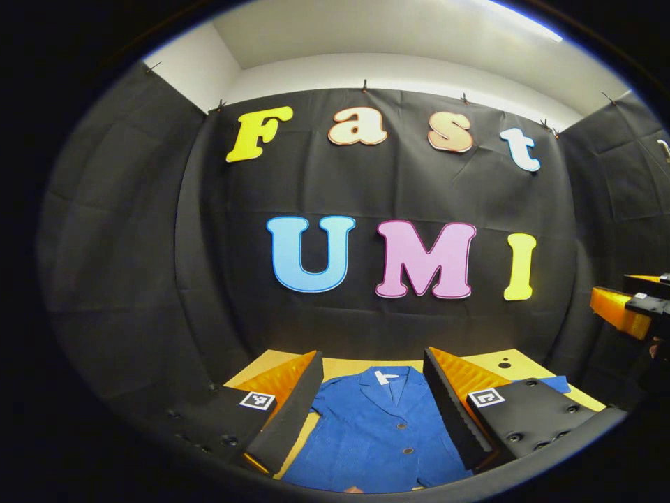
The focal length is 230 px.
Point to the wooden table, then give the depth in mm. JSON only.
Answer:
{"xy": [516, 363], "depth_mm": 563}

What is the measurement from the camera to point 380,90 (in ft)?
2.591

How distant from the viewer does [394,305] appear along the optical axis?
0.790 metres

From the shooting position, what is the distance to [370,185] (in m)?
0.797

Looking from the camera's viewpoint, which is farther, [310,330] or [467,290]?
[310,330]

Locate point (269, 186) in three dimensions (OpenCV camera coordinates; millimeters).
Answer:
(-275, -301, 858)

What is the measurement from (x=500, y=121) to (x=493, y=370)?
127.3 cm

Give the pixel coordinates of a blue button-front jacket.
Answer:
[377, 433]

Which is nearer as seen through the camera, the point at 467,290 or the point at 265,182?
the point at 467,290

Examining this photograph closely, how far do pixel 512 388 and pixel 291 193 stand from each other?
89.0 centimetres

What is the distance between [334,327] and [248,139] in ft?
3.365

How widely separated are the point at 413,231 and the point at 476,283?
1.116ft

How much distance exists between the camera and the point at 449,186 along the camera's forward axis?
0.733 m

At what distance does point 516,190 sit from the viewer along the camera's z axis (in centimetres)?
67.3

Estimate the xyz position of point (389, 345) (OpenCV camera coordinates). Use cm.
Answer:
(20.8, 42.8, 80.1)

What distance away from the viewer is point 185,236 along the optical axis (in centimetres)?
85.5

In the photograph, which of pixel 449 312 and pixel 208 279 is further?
pixel 208 279

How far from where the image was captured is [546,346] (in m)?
0.631

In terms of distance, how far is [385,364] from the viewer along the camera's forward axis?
0.787 m
